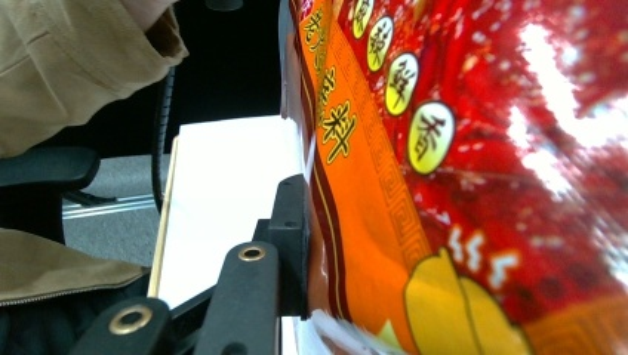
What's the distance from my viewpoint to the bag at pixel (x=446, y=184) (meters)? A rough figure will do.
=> 0.05 meters
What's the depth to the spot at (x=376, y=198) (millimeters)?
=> 68 millimeters
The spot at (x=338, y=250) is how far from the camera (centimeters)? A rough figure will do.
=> 8 centimeters
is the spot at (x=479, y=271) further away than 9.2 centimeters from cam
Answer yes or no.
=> No
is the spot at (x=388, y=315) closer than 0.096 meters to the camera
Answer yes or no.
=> Yes
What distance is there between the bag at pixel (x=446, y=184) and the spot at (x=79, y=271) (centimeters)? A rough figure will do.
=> 45 centimeters
